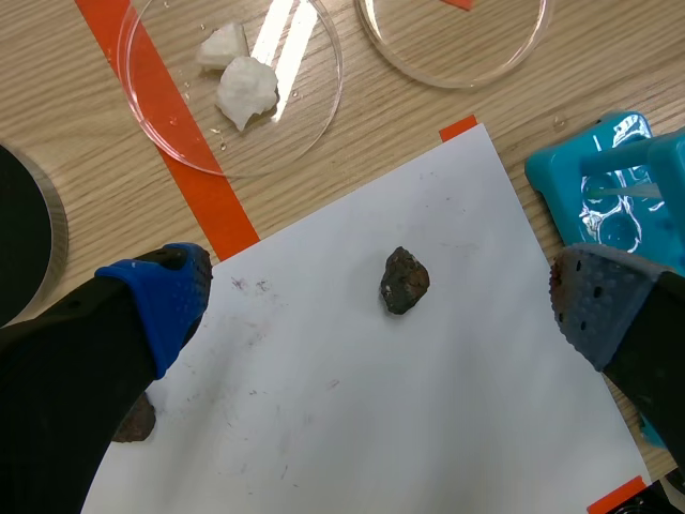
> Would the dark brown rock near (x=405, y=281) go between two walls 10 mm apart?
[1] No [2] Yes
[1]
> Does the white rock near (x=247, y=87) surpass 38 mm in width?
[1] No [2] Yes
[1]
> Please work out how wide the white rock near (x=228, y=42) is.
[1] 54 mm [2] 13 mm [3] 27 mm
[2]
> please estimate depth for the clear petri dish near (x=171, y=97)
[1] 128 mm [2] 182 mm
[2]
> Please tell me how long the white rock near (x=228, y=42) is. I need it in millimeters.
23 mm
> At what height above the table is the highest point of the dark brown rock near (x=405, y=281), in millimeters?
21 mm
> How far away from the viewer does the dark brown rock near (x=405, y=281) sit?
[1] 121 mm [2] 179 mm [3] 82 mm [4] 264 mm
[2]
